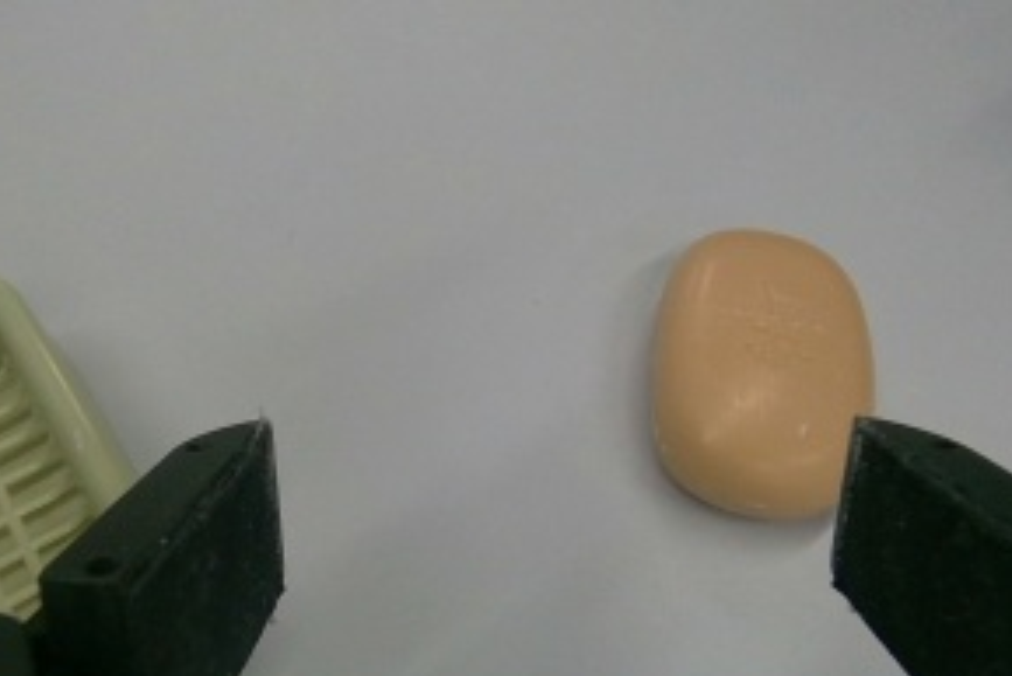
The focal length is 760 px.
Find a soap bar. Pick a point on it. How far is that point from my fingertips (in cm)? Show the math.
Where the fingertips would meet: pixel (544, 471), depth ≈ 11.4 cm
Soap bar: pixel (761, 394), depth ≈ 18.8 cm
Ahead = object depth - fingertip depth = 18.8 - 11.4 = 7.4 cm
Right of the fingertips ≈ 6.0 cm
Down from the fingertips ≈ -1.4 cm
Distance = √(ahead² + right² + down²) = √(7.4² + 6.0² + (-1.4)²) = 9.6 cm
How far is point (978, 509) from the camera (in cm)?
7.3
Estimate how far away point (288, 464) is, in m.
0.198
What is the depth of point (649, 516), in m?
0.195
